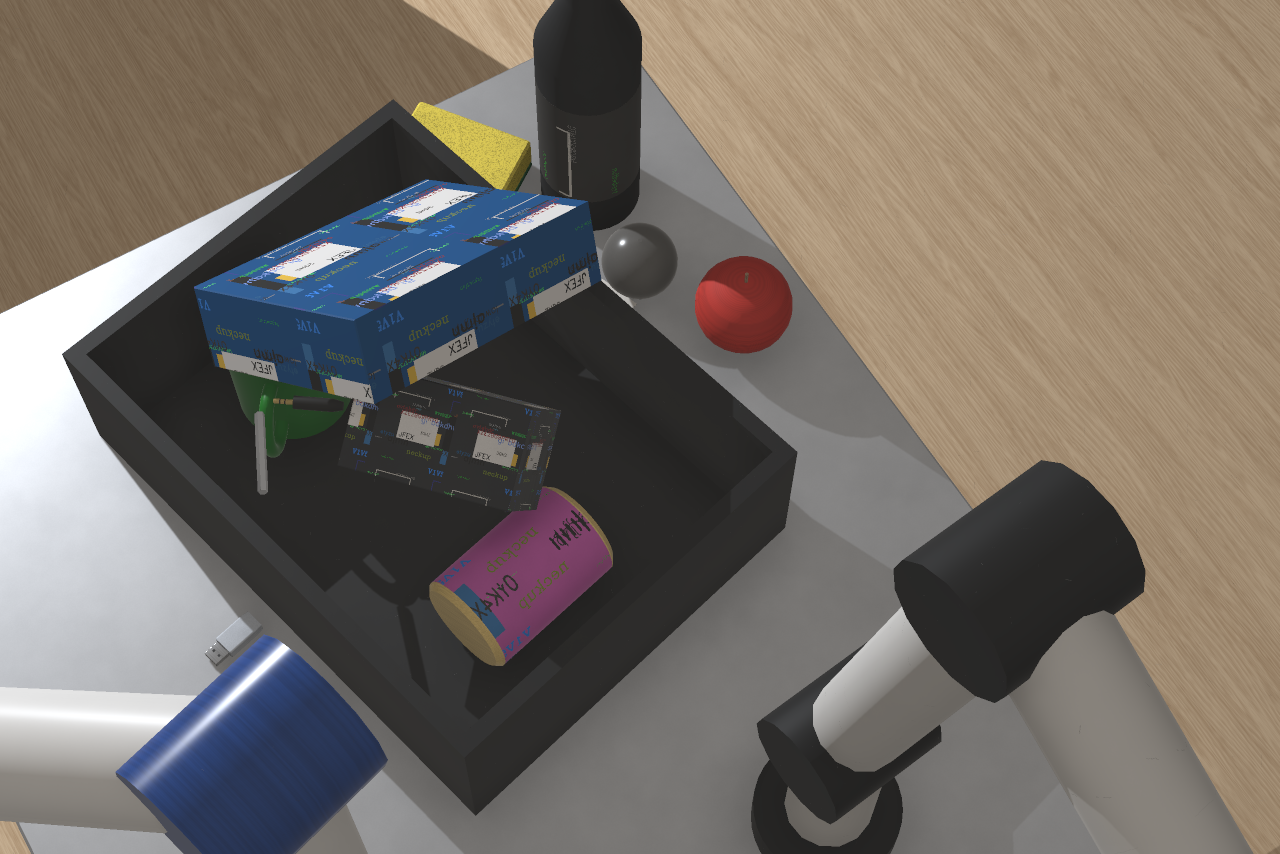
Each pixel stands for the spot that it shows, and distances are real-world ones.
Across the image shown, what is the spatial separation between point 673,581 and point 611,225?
35.0 centimetres

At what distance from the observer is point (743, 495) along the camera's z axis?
142.0 centimetres

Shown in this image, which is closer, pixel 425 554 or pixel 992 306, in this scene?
pixel 425 554

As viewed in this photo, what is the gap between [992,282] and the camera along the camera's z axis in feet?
7.730

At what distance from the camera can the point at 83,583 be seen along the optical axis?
151.8 centimetres

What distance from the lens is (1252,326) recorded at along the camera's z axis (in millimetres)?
2334

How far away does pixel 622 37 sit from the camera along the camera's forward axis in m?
1.481

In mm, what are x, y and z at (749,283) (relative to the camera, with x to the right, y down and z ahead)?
(79, -103, 1558)

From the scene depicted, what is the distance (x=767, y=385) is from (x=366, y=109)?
1003 millimetres

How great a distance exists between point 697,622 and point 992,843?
24.9 cm

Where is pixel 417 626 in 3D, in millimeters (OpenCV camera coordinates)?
(-154, 138, 1501)

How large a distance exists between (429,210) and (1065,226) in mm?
1096

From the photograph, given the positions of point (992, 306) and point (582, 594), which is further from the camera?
point (992, 306)

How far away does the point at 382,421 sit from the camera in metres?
1.412

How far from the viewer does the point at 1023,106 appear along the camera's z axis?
2464 mm

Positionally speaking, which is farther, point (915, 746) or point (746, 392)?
point (746, 392)

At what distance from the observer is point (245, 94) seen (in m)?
2.461
